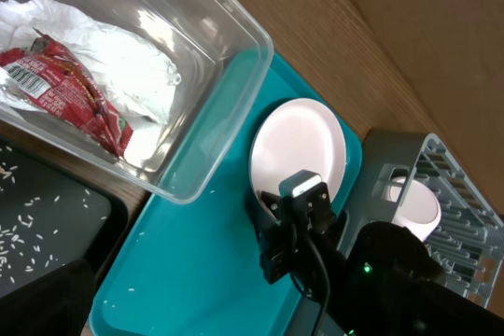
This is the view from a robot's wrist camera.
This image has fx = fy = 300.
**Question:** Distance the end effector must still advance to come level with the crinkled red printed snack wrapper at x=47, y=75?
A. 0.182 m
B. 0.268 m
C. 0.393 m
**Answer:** A

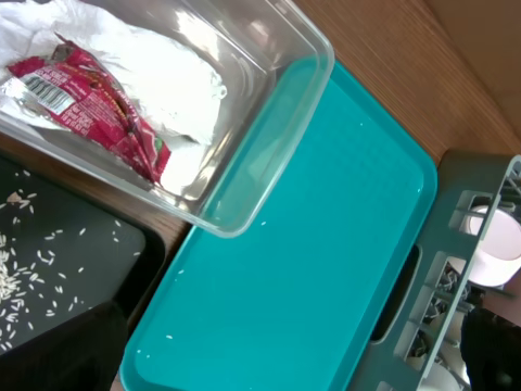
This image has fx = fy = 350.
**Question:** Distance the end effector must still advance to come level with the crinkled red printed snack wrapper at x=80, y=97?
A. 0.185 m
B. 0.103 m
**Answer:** A

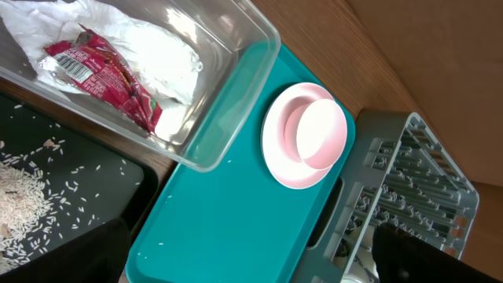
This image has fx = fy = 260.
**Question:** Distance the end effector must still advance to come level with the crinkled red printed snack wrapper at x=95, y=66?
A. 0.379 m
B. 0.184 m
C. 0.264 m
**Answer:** B

